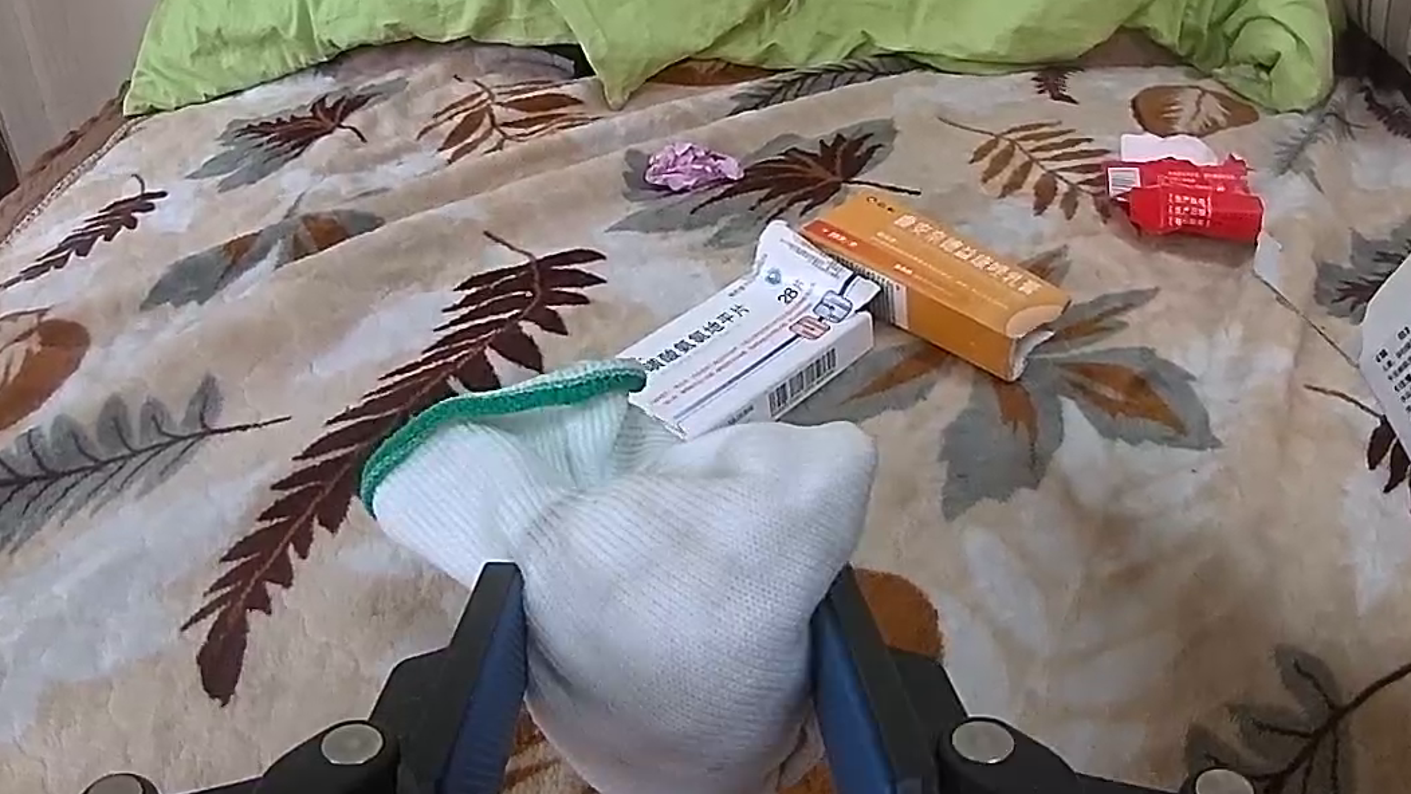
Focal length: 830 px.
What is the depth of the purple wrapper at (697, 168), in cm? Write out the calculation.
Real size ≈ 5.0 cm
Endpoints: (645, 168), (742, 168)
Apparent size = 742 − 645 = 97 px
Depth = focal length × real size ÷ apparent size = 830 × 5.0 ÷ 97 = 42.8 cm
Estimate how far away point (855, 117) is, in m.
0.478
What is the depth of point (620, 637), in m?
0.103
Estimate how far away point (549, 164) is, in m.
0.437
